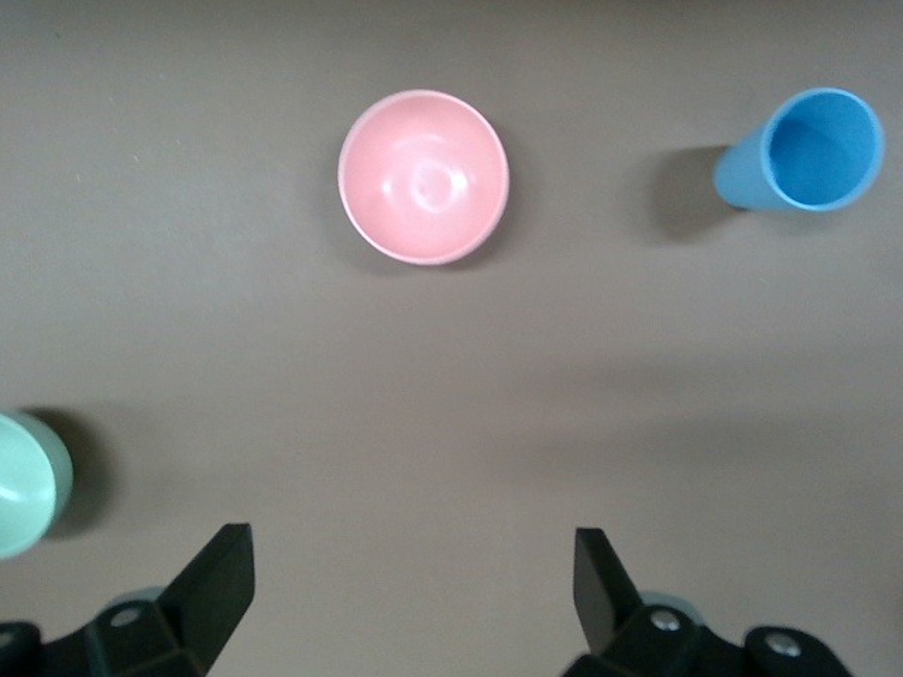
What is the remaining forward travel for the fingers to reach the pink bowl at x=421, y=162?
33.9 centimeters.
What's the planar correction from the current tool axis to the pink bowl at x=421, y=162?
1.6 centimeters to the left and 17.8 centimeters up.
